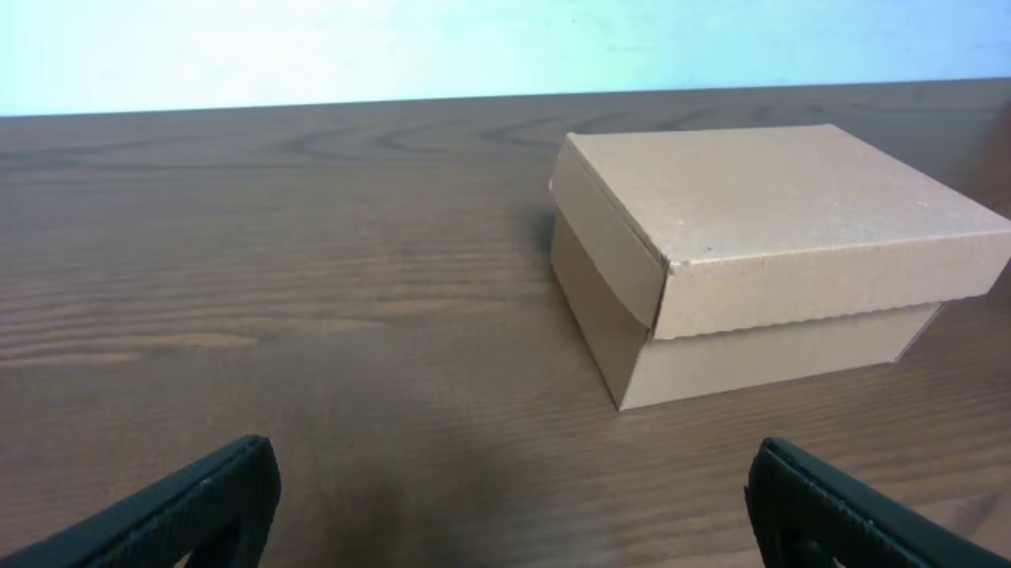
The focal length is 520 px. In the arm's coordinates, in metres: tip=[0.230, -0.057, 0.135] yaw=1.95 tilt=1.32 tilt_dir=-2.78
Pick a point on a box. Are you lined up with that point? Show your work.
Box: pixel (763, 251)
Spot straight below the gripper: below the image
Gap right in the image ≈ 0.113 m
Gap up in the image ≈ 0.127 m
Image right, in the arm's axes = (cos(yaw), sin(yaw)) = (cos(1.95), sin(1.95)) = (-0.370, 0.929)
Image up, in the arm's axes = (-sin(yaw), cos(yaw)) = (-0.929, -0.370)
Move = gap right × image right + gap up × image up = 0.113 × (-0.370, 0.929) + 0.127 × (-0.929, -0.370) = (-0.160, 0.058) m
New position = tip + move = (0.230, -0.057) + (-0.160, 0.058) = (0.070, 0.001) m
Distance to move = √((-0.160)² + 0.058²) = 0.170 m
Lined up (within 0.02 m)? 0.170 ≥ 0.02, so no
